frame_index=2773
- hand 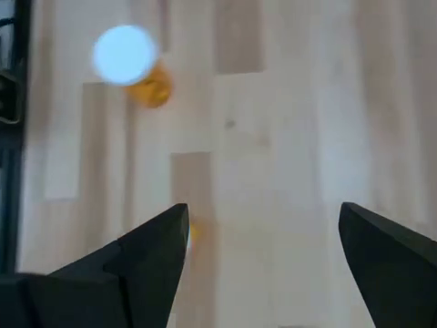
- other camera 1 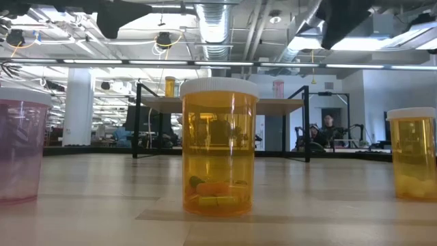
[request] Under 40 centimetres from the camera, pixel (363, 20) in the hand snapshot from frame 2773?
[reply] Yes
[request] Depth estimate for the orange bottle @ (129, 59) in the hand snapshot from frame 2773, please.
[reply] 21.8 centimetres
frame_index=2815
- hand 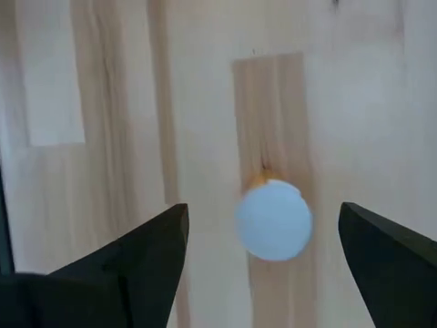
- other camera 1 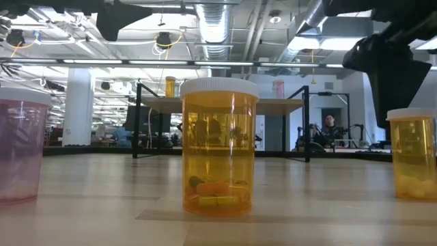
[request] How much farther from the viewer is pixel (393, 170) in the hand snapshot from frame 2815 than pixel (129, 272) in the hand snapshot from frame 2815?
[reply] 8.7 centimetres
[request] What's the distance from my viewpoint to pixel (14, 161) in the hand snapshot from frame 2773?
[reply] 29.0 centimetres
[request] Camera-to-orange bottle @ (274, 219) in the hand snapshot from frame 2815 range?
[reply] 9.8 centimetres
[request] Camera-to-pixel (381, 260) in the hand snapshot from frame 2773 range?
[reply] 7.6 centimetres
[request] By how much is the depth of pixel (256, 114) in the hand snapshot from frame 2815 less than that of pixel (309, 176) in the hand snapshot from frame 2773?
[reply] 9.8 centimetres
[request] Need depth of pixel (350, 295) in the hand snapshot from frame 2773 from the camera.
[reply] 23.7 centimetres
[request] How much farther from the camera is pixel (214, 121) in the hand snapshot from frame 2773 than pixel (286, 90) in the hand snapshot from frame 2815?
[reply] 12.0 centimetres
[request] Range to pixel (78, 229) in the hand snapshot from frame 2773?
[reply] 27.5 centimetres
